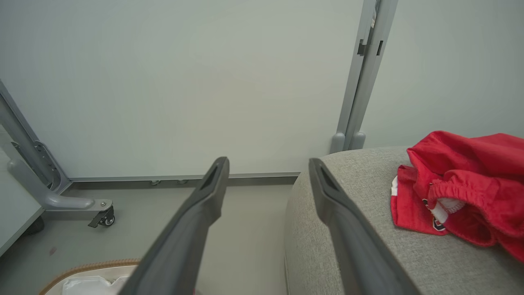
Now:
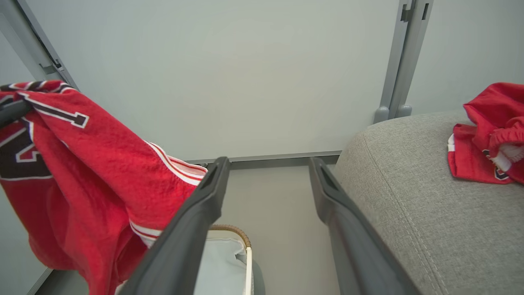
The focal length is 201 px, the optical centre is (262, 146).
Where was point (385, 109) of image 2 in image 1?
[342, 135]
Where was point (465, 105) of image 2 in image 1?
[408, 150]
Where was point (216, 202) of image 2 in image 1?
on the gripper
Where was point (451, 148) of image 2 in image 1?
[394, 192]
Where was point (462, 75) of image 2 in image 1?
[410, 108]
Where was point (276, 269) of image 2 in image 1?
out of view
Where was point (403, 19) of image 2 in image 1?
[359, 52]
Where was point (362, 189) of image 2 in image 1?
[309, 228]
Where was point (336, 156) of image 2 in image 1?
[294, 179]
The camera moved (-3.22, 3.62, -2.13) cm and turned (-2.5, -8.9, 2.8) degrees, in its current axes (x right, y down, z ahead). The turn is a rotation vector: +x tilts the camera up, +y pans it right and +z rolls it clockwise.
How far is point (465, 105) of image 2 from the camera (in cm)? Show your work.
Same point in image 1: (408, 150)
Lens distortion: too large to triangulate
Estimated depth ~ 24.1 cm
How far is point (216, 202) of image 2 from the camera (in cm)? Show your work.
Same point in image 1: it moves with the camera, so can't triangulate
Estimated depth ~ 8.6 cm
